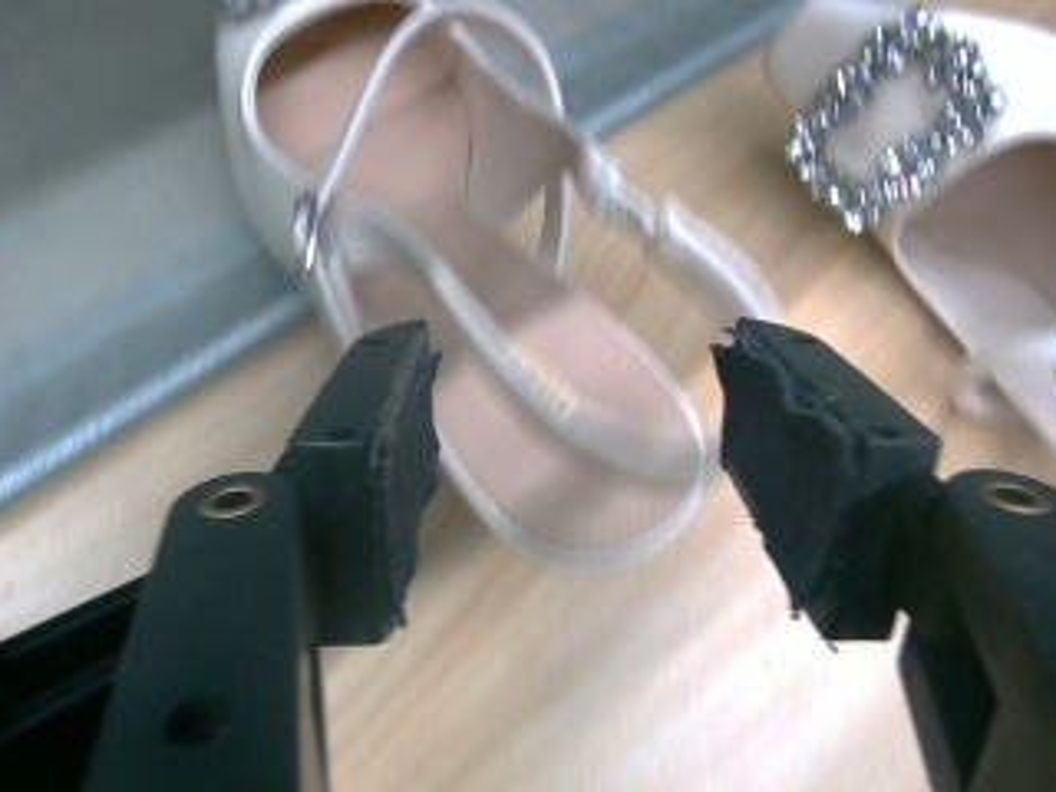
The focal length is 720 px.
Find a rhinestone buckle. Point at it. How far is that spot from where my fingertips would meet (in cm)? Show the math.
Where the fingertips would meet: at (566, 365), depth ≈ 10.8 cm
Rhinestone buckle: at (912, 41), depth ≈ 19.3 cm
Forward = object depth - fingertip depth = 19.3 - 10.8 = 8.5 cm
Right of the fingertips ≈ 9.8 cm
Down from the fingertips ≈ -9.2 cm
Total distance = sqrt(forward^2 + right^2 + down^2) = sqrt(8.5^2 + 9.8^2 + (-9.2)^2) = 15.9 cm
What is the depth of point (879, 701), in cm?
19.9
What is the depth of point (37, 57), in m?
0.244
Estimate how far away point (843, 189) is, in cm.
22.4
